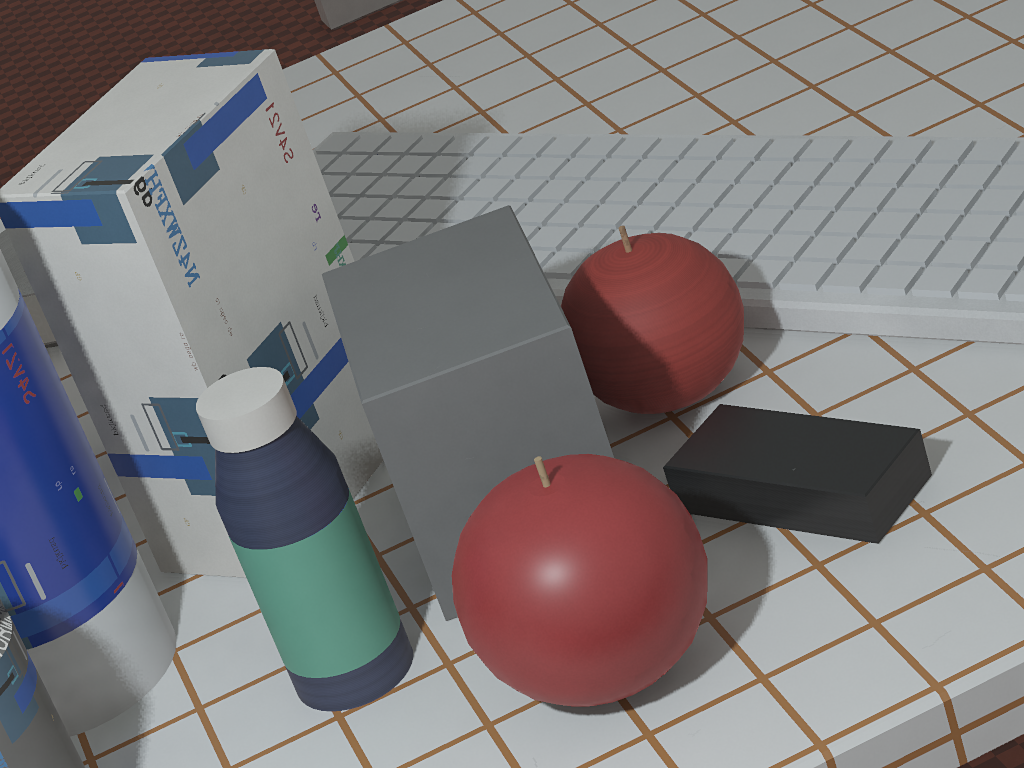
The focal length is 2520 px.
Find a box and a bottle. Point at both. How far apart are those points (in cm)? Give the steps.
Box: pixel (461, 373), depth ≈ 83.9 cm
Bottle: pixel (302, 545), depth ≈ 82.3 cm
Offset in the image plane ≈ 7.6 cm
Depth offset = 83.9 - 82.3 = 1.6 cm
Straight-line distance = √(offset in the image plane² + depth offset²) = √(7.6² + 1.6²) = 7.8 cm
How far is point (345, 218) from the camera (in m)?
1.15
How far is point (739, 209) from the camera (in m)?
1.04
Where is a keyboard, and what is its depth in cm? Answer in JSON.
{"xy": [738, 198], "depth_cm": 104.8}
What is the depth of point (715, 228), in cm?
103.2
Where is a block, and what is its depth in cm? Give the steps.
Pixel: (800, 472)
Opposite edges: (672, 457), (920, 488)
Size in pixels = √((920 - 672)² + (488 - 457)²) = 250 px
Physical size ≈ 8.8 cm
Distance = focal length × physical size / size in pixels = 2520 × 8.8 / 250 = 88.7 cm
